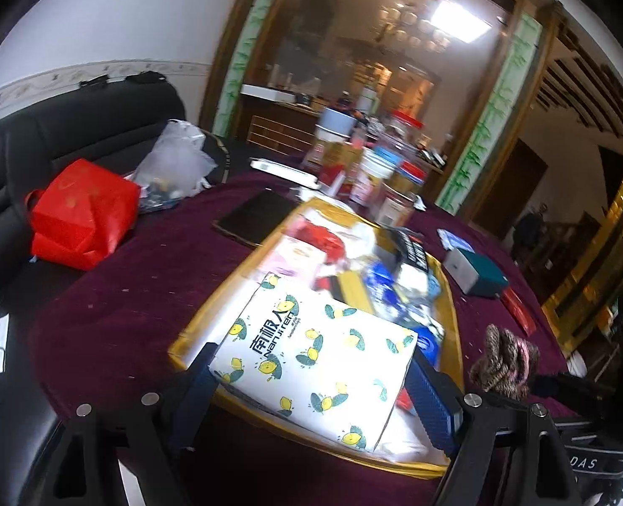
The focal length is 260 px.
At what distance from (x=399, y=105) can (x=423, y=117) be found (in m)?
0.150

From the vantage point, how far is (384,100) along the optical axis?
4.159 ft

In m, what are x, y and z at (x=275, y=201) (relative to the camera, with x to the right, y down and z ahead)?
(-0.057, -0.083, 0.408)

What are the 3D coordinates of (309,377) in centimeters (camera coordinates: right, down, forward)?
(-0.1, 4.5, 8.7)

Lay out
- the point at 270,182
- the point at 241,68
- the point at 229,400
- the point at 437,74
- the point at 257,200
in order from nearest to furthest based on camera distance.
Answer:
the point at 229,400 → the point at 257,200 → the point at 270,182 → the point at 437,74 → the point at 241,68

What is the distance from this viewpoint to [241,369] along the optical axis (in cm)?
8.7

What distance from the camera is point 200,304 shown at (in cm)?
21.8

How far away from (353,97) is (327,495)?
1622 mm

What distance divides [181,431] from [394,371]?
0.264 feet

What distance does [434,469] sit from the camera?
12.5 centimetres

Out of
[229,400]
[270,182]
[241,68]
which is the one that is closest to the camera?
[229,400]

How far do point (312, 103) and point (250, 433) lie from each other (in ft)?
5.206

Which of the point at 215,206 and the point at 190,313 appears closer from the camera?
the point at 190,313

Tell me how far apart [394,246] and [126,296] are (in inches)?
12.64

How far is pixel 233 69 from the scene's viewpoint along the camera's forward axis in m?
1.284

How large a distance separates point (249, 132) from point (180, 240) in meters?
1.312

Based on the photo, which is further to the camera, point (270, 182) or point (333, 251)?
point (270, 182)

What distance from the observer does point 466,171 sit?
130.1cm

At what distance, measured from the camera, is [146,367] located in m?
0.146

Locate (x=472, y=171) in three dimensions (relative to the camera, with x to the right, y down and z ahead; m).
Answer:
(0.962, -0.513, 1.287)

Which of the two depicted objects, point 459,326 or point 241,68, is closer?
point 459,326

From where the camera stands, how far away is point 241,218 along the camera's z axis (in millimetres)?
336

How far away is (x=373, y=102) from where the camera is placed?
1273 millimetres
